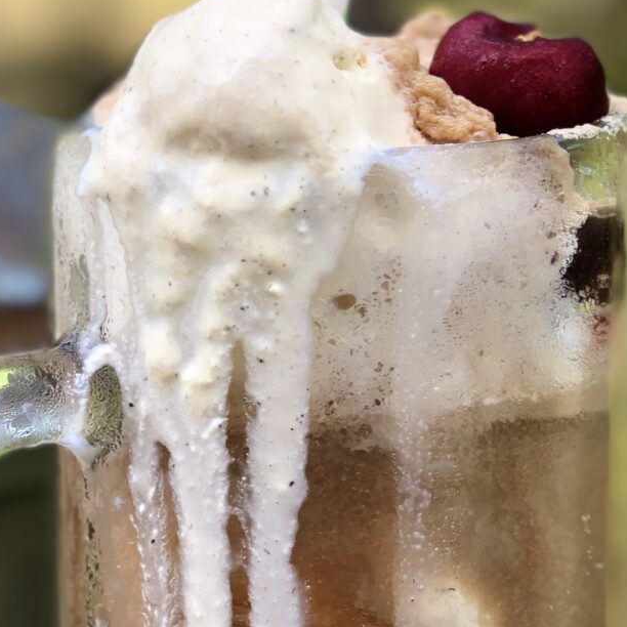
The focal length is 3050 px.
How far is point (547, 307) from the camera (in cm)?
39.6
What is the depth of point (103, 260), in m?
0.401
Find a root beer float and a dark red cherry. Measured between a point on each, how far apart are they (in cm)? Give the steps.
Root beer float: pixel (341, 609), depth ≈ 39.4 cm
Dark red cherry: pixel (523, 75), depth ≈ 39.6 cm
Offset in the image plane ≈ 7.3 cm
Depth offset = 39.6 - 39.4 = 0.2 cm
Distance = √(offset in the image plane² + depth offset²) = √(7.3² + 0.2²) = 7.3 cm
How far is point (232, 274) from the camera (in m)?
0.383
